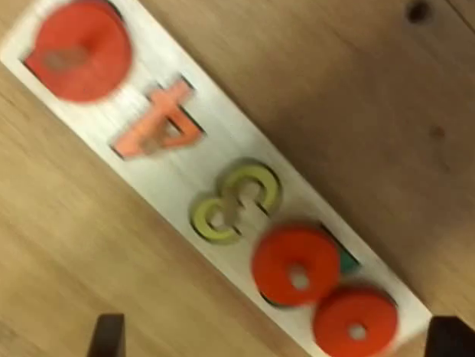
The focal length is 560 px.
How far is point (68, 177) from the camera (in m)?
0.248
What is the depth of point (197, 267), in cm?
26.2
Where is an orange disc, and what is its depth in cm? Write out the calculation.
Pixel: (354, 324)
Edges: (313, 325), (397, 325)
Size in the image = 397 - 313 = 84 px
Actual size ~ 3.6 cm
Distance from the camera = focal length * actual size / size in the image = 560 * 3.6 / 84 = 24.0 cm
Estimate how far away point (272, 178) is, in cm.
23.8
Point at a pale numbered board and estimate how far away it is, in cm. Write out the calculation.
Pixel: (174, 175)
Edges: (170, 223), (261, 132)
Size in the image = sqrt((261 - 170)**2 + (223 - 132)**2) = 129 px
Actual size ~ 5.6 cm
Distance from the camera = focal length * actual size / size in the image = 560 * 5.6 / 129 = 24.3 cm
